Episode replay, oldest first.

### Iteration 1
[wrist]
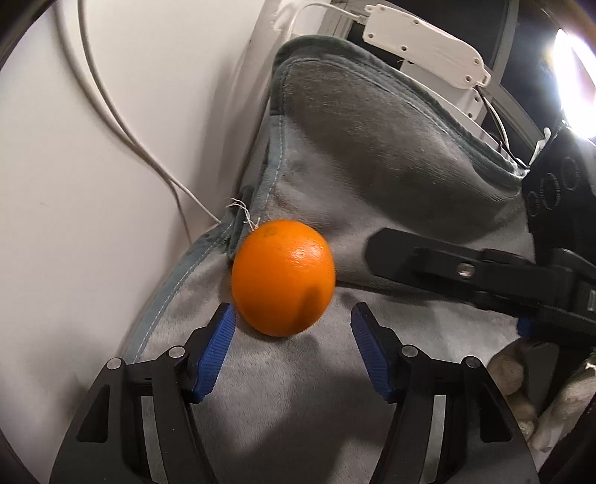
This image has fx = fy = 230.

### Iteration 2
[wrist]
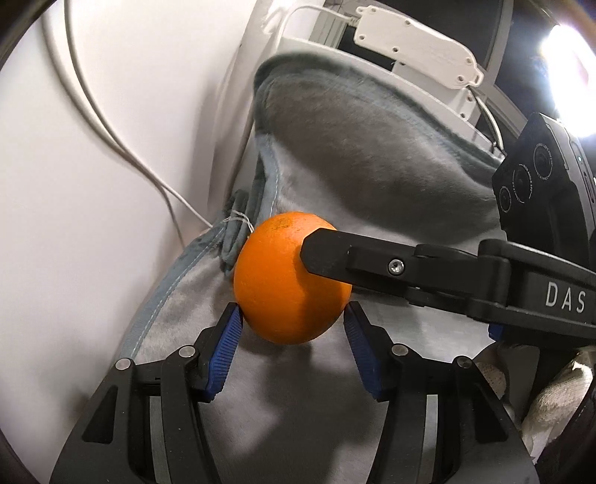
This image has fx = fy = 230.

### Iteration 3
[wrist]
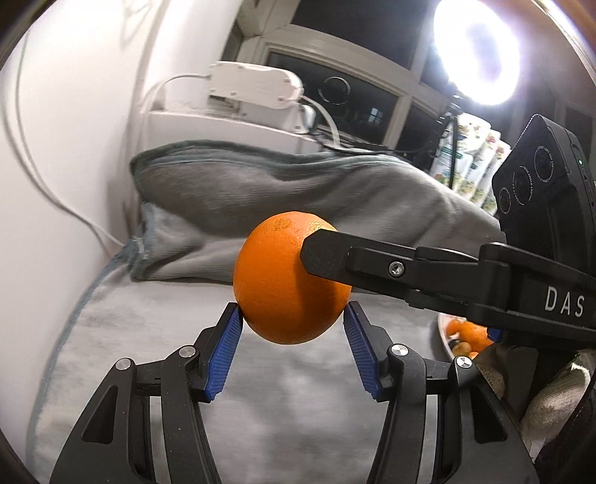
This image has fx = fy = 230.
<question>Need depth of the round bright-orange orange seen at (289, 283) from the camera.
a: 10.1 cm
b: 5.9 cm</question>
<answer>a</answer>
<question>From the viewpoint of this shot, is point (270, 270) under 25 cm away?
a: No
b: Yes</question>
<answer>b</answer>
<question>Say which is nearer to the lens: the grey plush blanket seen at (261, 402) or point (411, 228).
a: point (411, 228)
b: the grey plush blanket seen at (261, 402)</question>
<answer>b</answer>
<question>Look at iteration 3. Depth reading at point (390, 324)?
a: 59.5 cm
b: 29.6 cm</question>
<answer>b</answer>
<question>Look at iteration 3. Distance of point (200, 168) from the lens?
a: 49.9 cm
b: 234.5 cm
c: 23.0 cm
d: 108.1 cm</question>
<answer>c</answer>
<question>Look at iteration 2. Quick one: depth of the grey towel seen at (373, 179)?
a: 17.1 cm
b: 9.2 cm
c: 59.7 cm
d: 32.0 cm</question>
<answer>a</answer>
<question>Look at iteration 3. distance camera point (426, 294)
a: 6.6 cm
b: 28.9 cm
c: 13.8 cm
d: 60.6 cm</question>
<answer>a</answer>
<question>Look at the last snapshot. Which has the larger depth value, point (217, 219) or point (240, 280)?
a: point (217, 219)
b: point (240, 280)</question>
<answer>a</answer>
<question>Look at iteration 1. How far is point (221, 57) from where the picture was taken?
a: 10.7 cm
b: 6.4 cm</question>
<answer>a</answer>
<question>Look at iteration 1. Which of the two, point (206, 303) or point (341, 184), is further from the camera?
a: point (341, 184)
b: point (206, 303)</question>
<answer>a</answer>
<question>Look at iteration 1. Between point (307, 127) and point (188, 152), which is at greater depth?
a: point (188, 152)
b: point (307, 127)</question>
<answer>b</answer>
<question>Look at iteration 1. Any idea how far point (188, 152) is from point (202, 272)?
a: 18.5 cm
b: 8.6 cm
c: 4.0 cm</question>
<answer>b</answer>
